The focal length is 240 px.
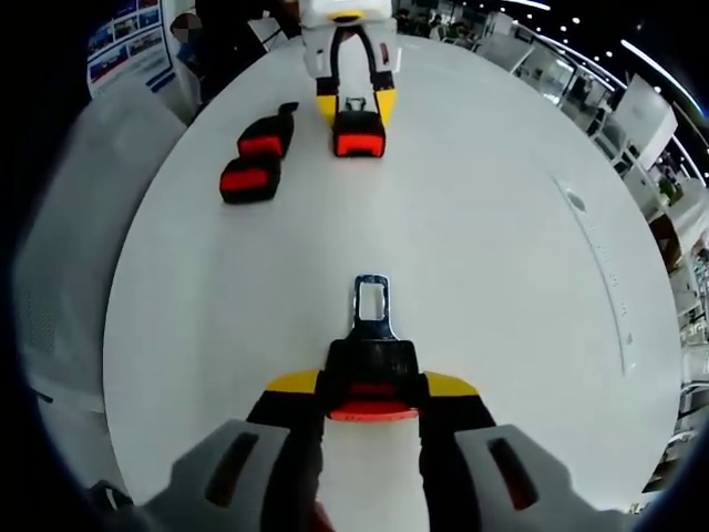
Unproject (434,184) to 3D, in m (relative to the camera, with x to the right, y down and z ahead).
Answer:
(0.068, -0.081, 0.203)

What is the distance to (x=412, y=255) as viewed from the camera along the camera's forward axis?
6.59 inches

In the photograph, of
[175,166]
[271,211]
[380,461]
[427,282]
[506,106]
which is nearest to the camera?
[380,461]

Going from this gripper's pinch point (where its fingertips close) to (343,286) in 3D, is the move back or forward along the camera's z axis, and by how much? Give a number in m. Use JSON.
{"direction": "forward", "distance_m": 0.029}

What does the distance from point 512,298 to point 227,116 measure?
0.444 meters

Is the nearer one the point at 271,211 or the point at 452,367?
the point at 452,367

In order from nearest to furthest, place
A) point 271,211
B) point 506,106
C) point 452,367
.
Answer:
point 452,367
point 271,211
point 506,106

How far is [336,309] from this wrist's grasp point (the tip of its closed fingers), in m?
0.048

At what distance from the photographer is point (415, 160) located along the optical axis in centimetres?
21.7

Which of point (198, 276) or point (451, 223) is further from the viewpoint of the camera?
point (451, 223)

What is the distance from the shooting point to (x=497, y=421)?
115mm

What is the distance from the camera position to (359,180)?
199 mm

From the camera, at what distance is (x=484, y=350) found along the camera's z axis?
0.452 ft

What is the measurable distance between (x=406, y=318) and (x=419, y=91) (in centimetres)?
39.7

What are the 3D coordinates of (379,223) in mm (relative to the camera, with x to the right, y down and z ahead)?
(13, -37, 179)

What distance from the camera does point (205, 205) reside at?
7.20 inches

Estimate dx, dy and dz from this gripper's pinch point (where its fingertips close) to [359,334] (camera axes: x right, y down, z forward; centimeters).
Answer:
(-0.6, -2.4, 1.0)

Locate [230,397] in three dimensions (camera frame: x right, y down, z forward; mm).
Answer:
(-85, 81, 117)

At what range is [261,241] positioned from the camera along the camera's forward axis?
0.168 meters

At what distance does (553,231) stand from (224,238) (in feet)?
1.062

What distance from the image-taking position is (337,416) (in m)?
0.102

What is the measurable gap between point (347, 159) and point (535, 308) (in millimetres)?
220

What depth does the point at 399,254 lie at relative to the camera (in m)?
0.167

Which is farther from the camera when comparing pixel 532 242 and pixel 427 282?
pixel 532 242

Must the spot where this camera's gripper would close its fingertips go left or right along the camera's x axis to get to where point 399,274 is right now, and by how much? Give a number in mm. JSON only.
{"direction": "right", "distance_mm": 21}

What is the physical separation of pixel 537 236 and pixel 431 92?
325 millimetres

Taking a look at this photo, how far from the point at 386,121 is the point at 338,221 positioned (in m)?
0.138
